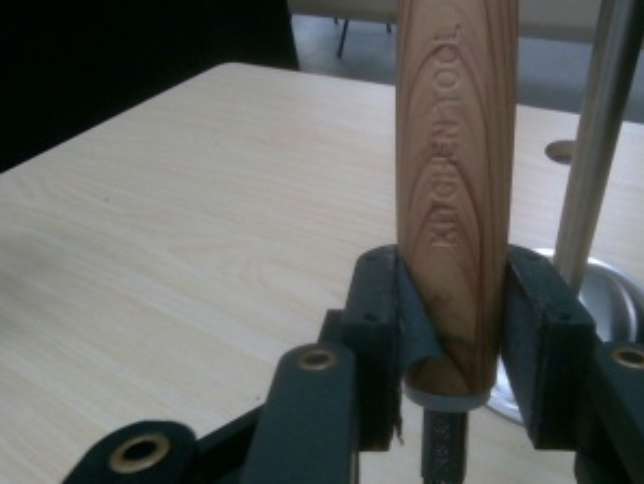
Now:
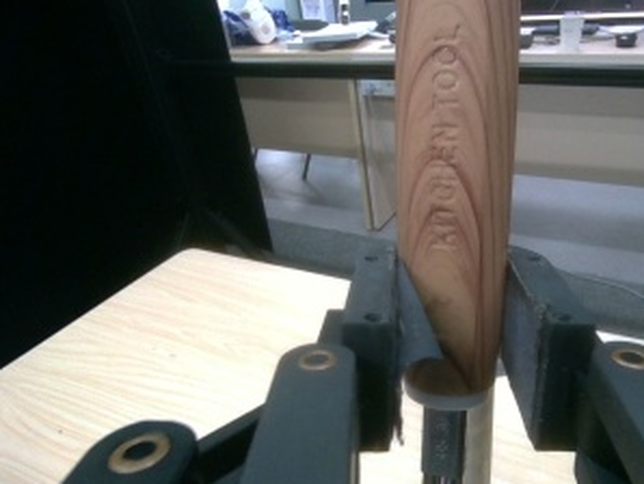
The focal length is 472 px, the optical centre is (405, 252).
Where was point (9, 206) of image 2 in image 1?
[39, 39]
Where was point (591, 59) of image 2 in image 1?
out of view
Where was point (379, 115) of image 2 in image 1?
out of view
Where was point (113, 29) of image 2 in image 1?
out of view
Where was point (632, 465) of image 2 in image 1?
on the gripper
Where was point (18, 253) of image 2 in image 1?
[53, 94]
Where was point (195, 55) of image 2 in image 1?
out of view
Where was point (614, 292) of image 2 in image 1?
out of view
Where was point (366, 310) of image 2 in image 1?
on the gripper
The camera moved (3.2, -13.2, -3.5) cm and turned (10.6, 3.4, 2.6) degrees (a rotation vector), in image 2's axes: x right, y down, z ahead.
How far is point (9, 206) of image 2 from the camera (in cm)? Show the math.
Match in image 1: (39, 39)
Lens distortion: small
Without the rotation = (39, 39) rotated by (-10.6, -3.4, -2.6) degrees = (9, 146)
Shift in y = 146 - 206 = -60 px
Pixels from centre = 146 - 252 = -106 px
Depth = (focal length * move down - pixels from centre * move ahead) / shift = (472 * (-13.2) - (-106) * (-3.5)) / (-60) = (-6230.4 - 371) / (-60) = -6601.4 / (-60) = 110.0 cm
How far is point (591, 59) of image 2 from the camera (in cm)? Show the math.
Match in image 1: out of view, so can't triangulate
Estimated depth ≈ 103.8 cm
